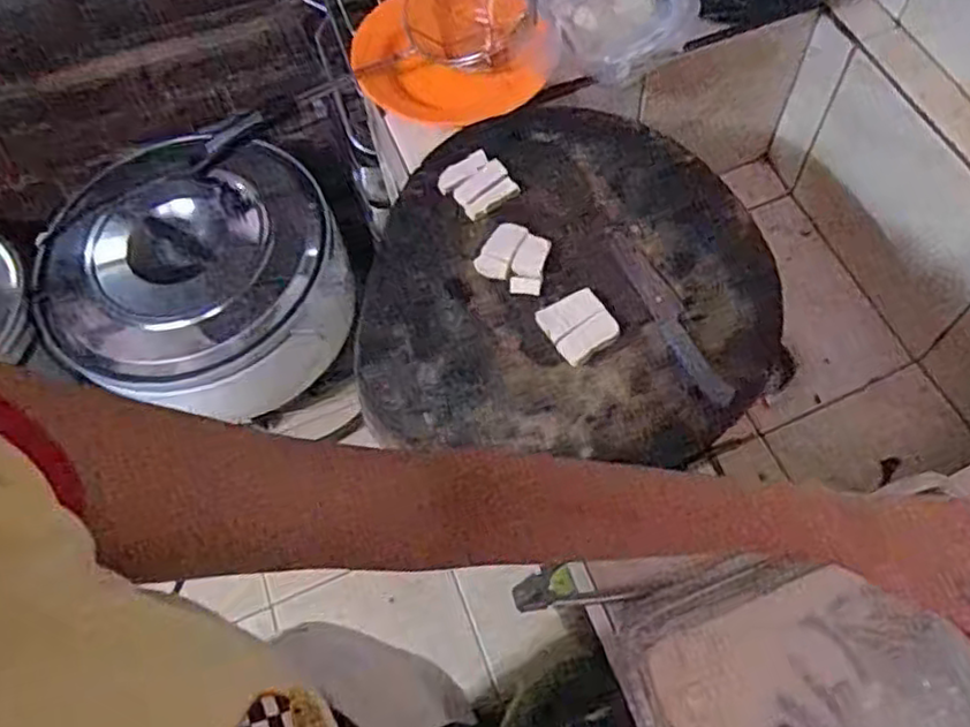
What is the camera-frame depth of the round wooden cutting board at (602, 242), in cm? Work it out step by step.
Opposite edges: (362, 293), (782, 293)
Actual size across the line of sight ≈ 36.3 cm
Size in pixels = 782 − 362 = 420 px
Focal length ≈ 780 px
Depth = focal length × actual size / size in pixels = 780 × 36.3 / 420 = 67.4 cm
